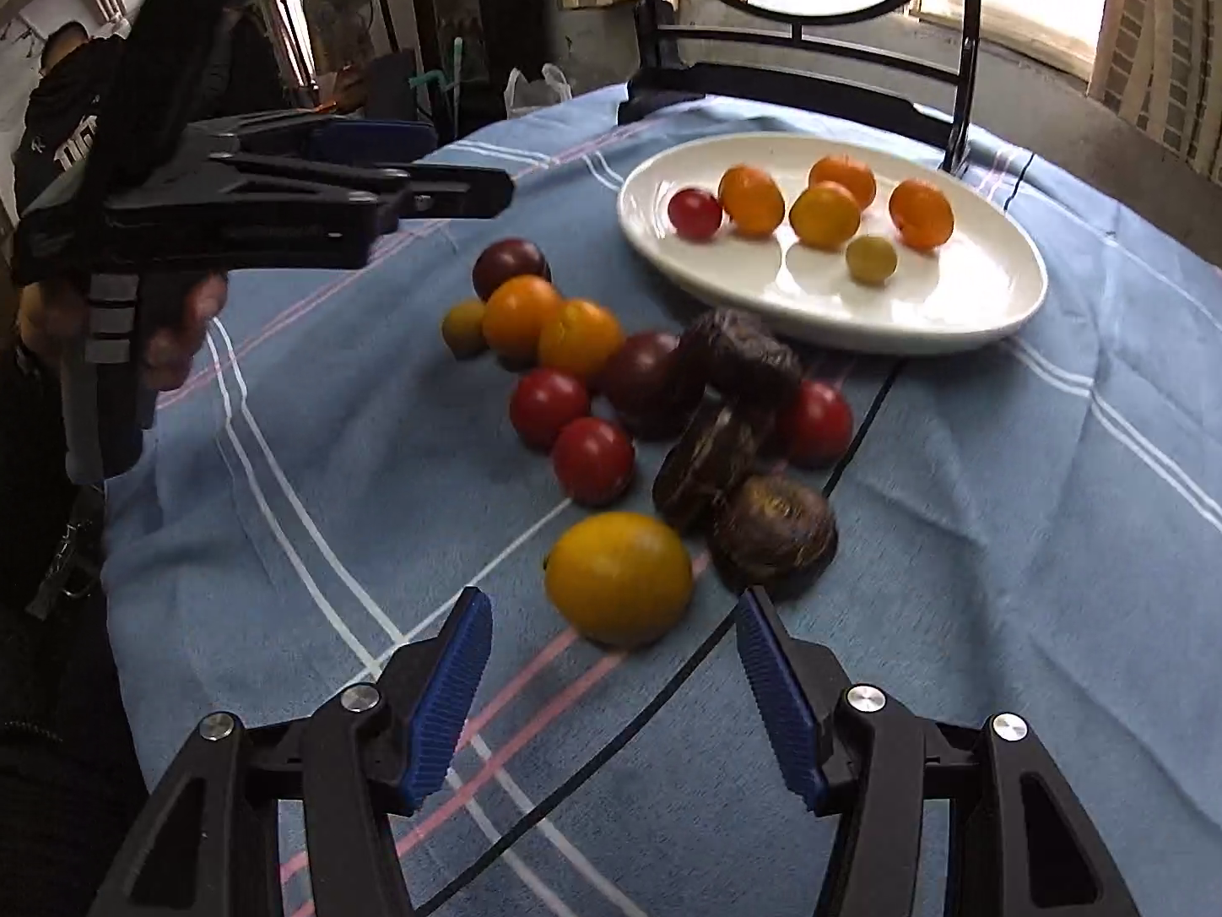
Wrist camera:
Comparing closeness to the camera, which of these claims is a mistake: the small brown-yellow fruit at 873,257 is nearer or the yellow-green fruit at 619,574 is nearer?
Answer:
The small brown-yellow fruit is nearer
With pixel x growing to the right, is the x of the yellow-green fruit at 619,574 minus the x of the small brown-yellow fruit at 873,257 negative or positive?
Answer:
Negative
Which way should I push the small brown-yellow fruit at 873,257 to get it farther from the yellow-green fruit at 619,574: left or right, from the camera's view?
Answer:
Right
